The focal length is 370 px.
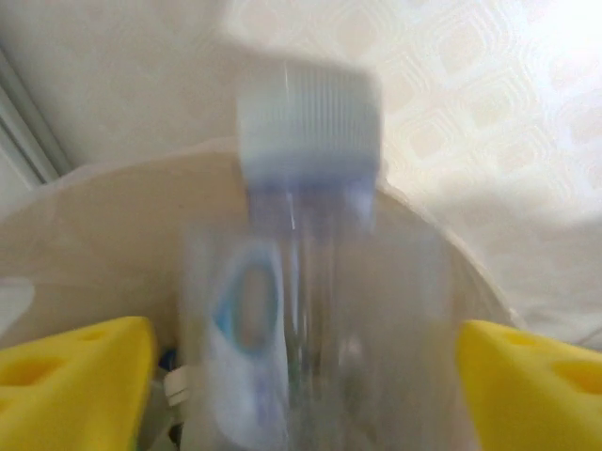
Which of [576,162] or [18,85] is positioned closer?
[576,162]

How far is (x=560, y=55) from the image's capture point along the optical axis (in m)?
0.209

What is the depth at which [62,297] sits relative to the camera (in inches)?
8.29

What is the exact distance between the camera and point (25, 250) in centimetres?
18.4

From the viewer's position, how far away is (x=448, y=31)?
21.4 centimetres

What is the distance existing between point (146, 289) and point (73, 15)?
8.27 inches

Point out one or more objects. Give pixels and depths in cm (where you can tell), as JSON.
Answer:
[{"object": "blurred clear bottle", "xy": [306, 282]}, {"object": "bin", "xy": [85, 216], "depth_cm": 19.9}]

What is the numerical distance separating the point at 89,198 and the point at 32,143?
9.63 inches

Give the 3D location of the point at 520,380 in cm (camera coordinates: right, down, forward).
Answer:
(4.1, 2.9, 6.8)

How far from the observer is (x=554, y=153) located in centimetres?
25.5

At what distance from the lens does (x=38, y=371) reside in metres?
0.072

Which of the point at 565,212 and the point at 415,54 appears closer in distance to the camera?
the point at 415,54

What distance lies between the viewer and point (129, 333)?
0.084m

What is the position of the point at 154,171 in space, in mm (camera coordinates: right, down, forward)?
(-80, -29, 203)

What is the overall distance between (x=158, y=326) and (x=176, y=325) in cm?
1.6

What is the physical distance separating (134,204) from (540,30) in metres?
0.248

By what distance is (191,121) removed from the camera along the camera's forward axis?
31.8 centimetres
